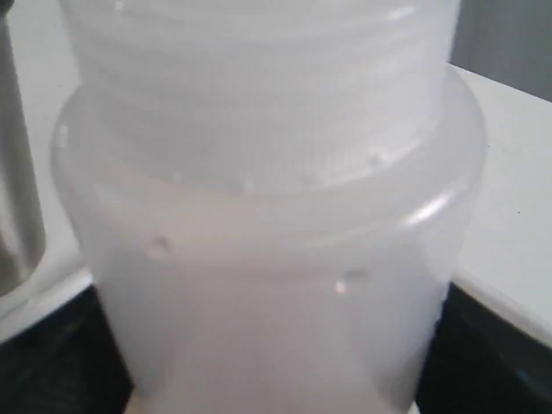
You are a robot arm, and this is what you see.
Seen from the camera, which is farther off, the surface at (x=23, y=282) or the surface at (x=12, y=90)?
The surface at (x=23, y=282).

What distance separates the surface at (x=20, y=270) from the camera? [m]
0.225 metres.

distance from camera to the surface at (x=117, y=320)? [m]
0.091 metres.

